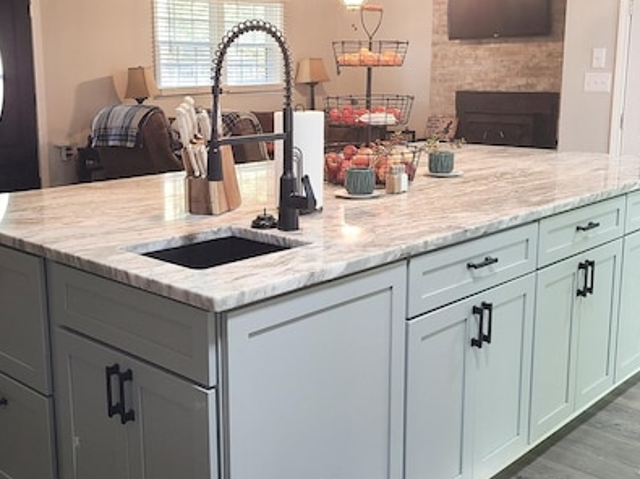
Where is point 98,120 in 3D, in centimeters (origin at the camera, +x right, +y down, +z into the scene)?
(-179, -96, 597)

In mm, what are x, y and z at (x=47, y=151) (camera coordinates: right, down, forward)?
(-2474, -802, 6723)

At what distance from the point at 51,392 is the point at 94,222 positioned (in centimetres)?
47

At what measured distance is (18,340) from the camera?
6.49 ft

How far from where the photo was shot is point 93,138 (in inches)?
238

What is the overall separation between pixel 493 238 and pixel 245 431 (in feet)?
3.18

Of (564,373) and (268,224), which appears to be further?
(564,373)

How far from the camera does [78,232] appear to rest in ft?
6.38

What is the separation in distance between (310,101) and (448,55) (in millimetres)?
1797

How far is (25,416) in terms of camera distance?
6.64 ft

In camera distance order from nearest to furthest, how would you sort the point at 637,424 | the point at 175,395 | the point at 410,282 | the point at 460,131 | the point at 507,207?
the point at 175,395
the point at 410,282
the point at 507,207
the point at 637,424
the point at 460,131

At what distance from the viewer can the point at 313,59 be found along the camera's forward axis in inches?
350

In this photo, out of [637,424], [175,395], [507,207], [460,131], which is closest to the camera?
[175,395]

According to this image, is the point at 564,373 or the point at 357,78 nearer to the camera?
the point at 564,373

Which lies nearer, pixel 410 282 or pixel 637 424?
pixel 410 282

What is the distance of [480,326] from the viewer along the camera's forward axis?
2149mm

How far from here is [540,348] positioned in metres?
2.48

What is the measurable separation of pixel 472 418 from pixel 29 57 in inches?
221

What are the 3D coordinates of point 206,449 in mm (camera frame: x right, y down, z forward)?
(-228, 420, 1515)

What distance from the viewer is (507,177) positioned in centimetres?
299

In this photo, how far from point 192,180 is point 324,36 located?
24.5 ft

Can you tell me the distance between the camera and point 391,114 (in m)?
2.98

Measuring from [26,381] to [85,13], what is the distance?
220 inches
